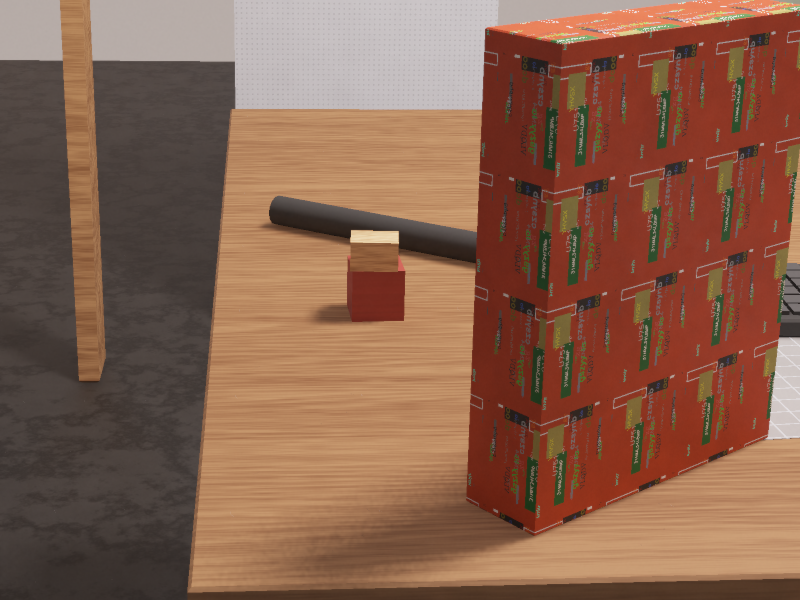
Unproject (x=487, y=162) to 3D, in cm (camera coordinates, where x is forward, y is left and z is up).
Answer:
(77.3, -4.4, 6.9)

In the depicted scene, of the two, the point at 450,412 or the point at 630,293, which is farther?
the point at 450,412

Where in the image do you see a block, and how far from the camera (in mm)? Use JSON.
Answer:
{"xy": [376, 295], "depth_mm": 1100}

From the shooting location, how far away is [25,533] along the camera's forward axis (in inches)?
84.59

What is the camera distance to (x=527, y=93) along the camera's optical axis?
74.2cm

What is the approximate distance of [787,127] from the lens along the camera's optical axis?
0.85 m

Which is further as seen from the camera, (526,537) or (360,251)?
(360,251)

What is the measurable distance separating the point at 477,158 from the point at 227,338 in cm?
56.1

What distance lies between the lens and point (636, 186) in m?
0.78

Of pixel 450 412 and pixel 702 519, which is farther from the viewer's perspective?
pixel 450 412

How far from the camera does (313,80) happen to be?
2.76 m

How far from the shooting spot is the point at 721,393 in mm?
882

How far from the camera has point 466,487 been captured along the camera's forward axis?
2.813ft

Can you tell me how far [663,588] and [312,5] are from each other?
6.823ft

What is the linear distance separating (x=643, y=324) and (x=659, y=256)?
0.122 ft

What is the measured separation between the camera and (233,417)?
94.1 centimetres

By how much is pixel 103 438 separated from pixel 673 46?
1819mm

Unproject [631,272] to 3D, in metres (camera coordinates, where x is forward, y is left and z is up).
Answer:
(0.798, -0.120, 0.014)
